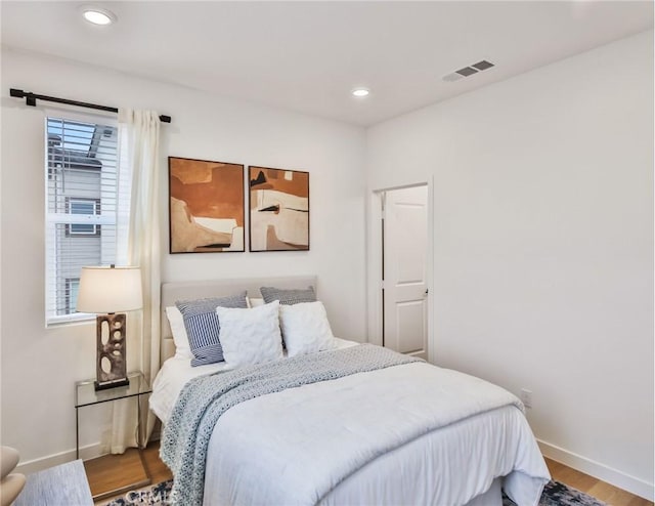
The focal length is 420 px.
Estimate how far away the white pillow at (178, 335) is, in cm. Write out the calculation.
Endpoints: (173, 305), (184, 358)
Physical span ≈ 38.3 cm
Apparent span = √((184 − 173)² + (358 − 305)²) = 54 px
Depth = focal length × physical span ÷ apparent span = 420 × 38.3 ÷ 54 = 297.9 cm
